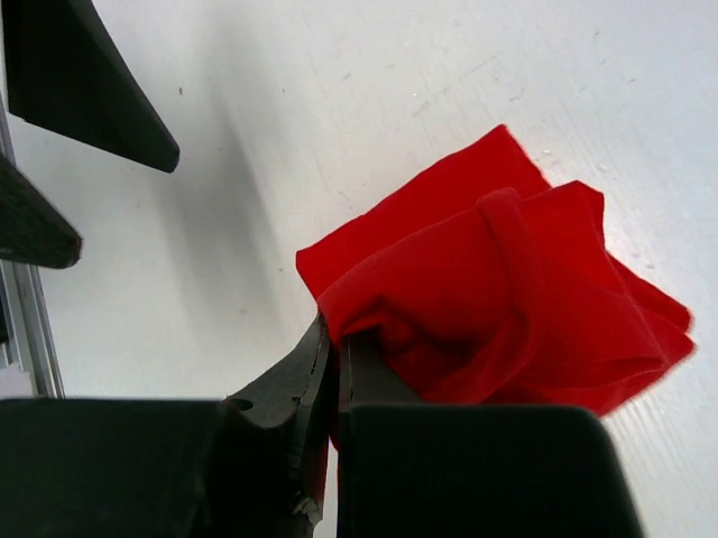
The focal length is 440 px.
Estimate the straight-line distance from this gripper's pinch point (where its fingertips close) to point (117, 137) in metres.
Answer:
0.143

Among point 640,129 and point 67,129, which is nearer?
point 67,129

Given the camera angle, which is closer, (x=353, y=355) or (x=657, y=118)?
(x=353, y=355)

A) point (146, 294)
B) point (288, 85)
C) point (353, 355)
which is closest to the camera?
point (353, 355)

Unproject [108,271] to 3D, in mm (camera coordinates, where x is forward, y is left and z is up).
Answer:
(389, 224, 4)

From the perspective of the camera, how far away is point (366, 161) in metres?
0.311

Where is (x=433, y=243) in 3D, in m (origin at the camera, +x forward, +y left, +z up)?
(0.132, -0.022, 0.010)

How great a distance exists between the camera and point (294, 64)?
0.338 m

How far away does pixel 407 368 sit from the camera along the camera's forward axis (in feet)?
0.418

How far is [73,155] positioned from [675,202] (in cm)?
48.9

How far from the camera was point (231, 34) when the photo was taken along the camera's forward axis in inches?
14.21

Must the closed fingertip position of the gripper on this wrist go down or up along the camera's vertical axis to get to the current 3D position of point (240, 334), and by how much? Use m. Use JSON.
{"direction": "down", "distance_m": 0.029}

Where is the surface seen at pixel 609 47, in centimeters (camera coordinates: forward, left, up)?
(26.3, -15.1, 13.8)

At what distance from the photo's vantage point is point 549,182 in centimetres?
26.9

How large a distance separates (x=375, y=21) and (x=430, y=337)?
0.906ft

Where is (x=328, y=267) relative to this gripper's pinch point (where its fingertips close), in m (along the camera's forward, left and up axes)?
(0.148, 0.015, 0.022)

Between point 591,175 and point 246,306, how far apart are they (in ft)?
0.828

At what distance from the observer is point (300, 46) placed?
337 millimetres

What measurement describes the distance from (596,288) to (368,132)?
0.701ft

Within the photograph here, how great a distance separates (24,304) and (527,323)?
479 mm

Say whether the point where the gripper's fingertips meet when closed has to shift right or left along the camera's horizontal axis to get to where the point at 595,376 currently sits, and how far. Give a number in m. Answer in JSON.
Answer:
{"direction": "right", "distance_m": 0.082}

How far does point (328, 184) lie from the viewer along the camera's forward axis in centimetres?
32.0

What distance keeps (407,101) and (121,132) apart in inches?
7.29

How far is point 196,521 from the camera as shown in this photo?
30mm

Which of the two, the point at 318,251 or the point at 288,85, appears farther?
the point at 288,85

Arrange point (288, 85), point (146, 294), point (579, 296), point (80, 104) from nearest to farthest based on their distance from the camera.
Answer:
point (579, 296), point (80, 104), point (288, 85), point (146, 294)

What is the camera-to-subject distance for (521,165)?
26.3cm
